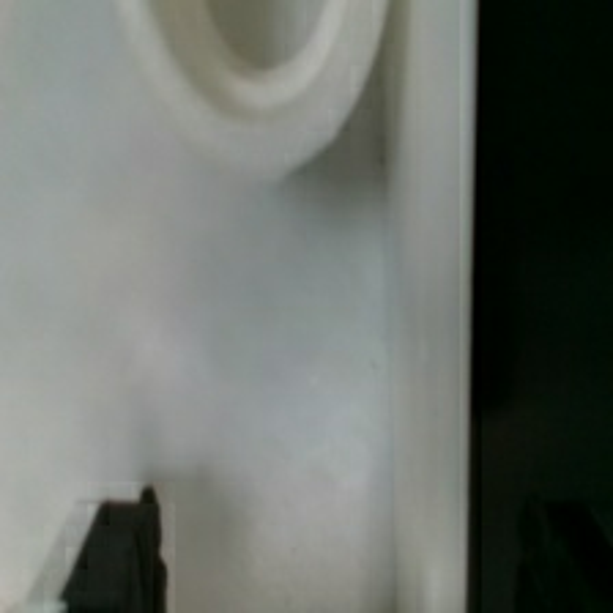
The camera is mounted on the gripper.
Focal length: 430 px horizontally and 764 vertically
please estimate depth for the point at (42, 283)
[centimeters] Approximately 8 cm.
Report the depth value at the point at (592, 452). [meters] Approximately 0.09 m.
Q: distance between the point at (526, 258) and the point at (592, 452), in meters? Approximately 0.03 m.
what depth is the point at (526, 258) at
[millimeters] Approximately 79 mm.
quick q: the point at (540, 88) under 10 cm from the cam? Yes.
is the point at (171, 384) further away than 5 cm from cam Yes.
